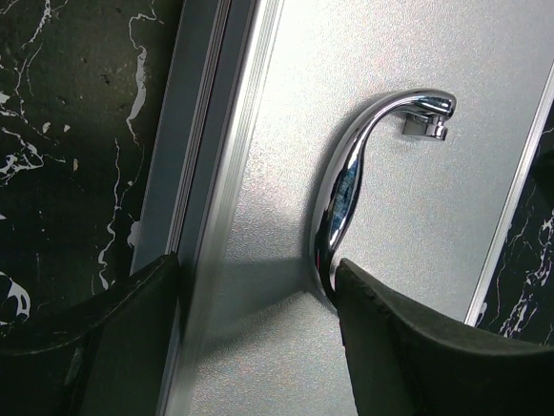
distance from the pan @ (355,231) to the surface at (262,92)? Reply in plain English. I can't see the pan here.
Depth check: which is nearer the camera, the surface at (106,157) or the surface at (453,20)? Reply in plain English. It looks like the surface at (453,20) is nearer.
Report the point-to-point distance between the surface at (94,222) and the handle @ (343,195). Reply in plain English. ~19.5 centimeters
